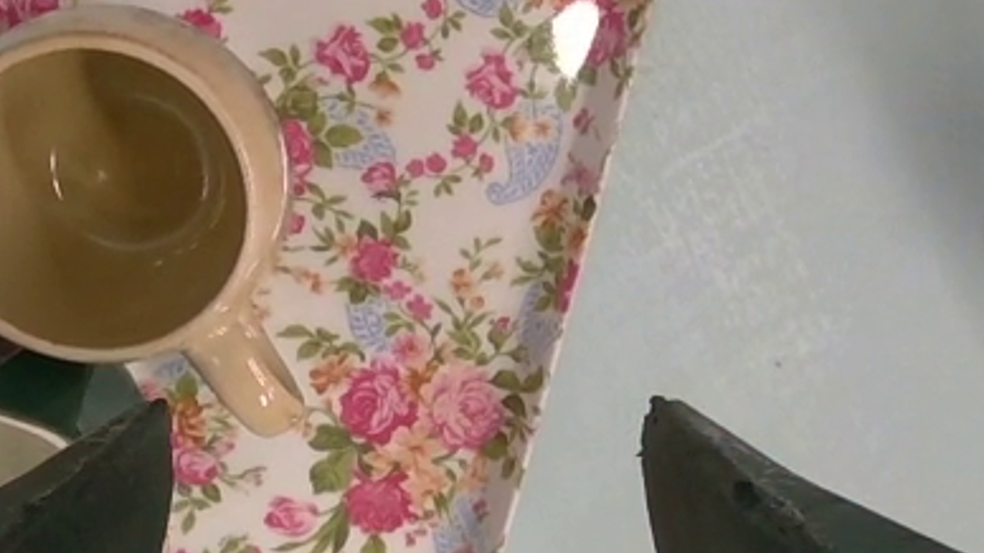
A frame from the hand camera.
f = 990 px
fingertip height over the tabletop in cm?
21.2

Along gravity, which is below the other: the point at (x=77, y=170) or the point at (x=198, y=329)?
point at (x=77, y=170)

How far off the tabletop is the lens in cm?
35.2

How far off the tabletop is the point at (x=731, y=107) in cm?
0.0

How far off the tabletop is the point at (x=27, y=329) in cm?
9.0

